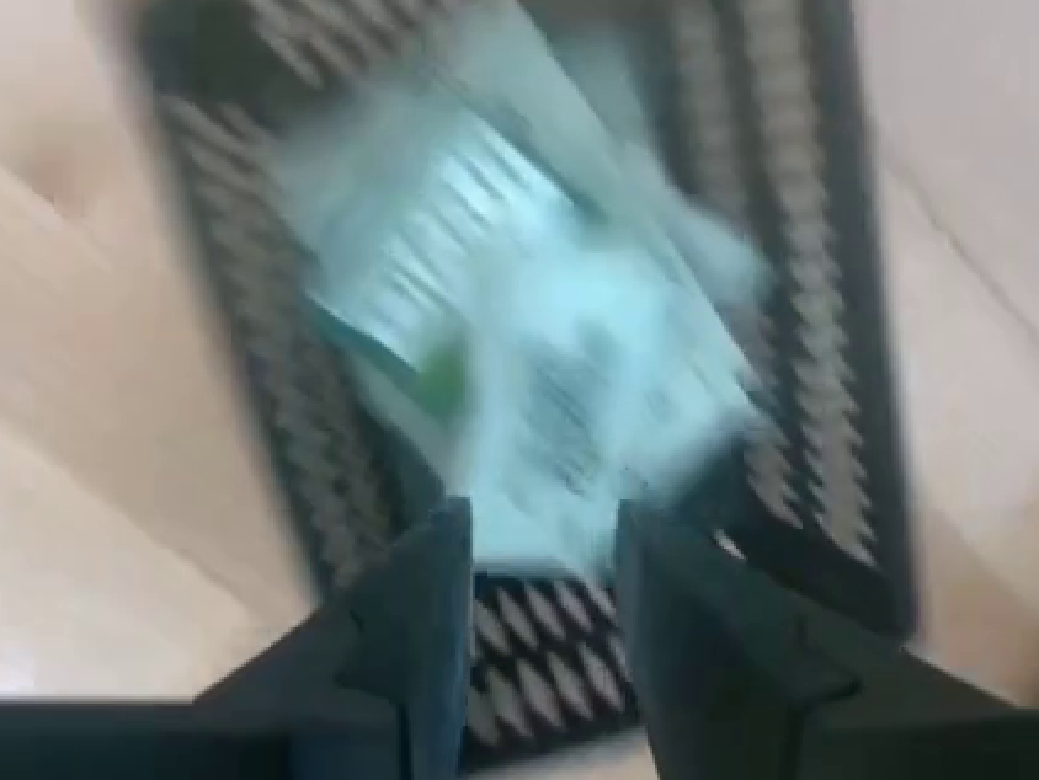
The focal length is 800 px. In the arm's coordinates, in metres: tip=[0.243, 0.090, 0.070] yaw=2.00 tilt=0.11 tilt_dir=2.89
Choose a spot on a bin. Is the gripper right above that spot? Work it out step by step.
Bin: at (838, 279)
Going straight down, the gripper lands at: (503, 433)
Offset right in the image ≈ 0.059 m
Offset up in the image ≈ 0.029 m
Image right, in the arm's axes = (cos(yaw), sin(yaw)) = (cos(2.00), sin(2.00)) = (-0.416, 0.909)
Image up, in the arm's axes = (-sin(yaw), cos(yaw)) = (-0.909, -0.416)
Move = offset right · image right + offset up · image up = 0.059 · (-0.416, 0.909) + 0.029 · (-0.909, -0.416) = (-0.051, 0.042) m
Goal = tip + move = (0.243, 0.090) + (-0.051, 0.042) = (0.192, 0.132) m
Distance to move = √((-0.051)² + 0.042²) = 0.066 m
Lined up (within 0.02 m)? 0.066 ≥ 0.02, so no
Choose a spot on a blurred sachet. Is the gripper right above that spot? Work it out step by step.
Blurred sachet: at (518, 303)
Going straight down, the gripper lands at: (503, 433)
Offset right in the image ≈ 0.002 m
Offset up in the image ≈ 0.024 m
Image right, in the arm's axes = (cos(yaw), sin(yaw)) = (cos(2.00), sin(2.00)) = (-0.416, 0.909)
Image up, in the arm's axes = (-sin(yaw), cos(yaw)) = (-0.909, -0.416)
Move = offset right · image right + offset up · image up = 0.002 · (-0.416, 0.909) + 0.024 · (-0.909, -0.416) = (-0.023, -0.008) m
Goal = tip + move = (0.243, 0.090) + (-0.023, -0.008) = (0.220, 0.082) m
Distance to move = √((-0.023)² + (-0.008)²) = 0.024 m
Lined up (within 0.02 m)? 0.024 ≥ 0.02, so no
